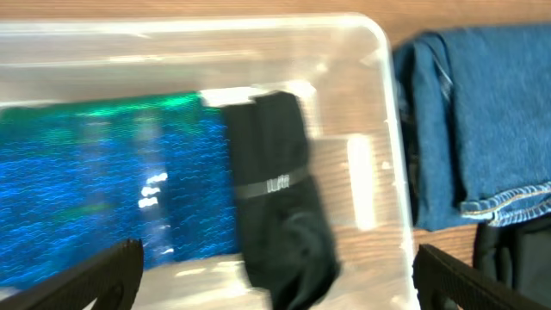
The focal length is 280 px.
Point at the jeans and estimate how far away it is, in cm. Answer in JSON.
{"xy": [473, 71], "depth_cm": 33.8}
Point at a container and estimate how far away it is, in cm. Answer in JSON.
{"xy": [314, 56], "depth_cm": 26.3}
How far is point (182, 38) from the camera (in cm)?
20.2
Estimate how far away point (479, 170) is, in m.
0.318
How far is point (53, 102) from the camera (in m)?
0.285
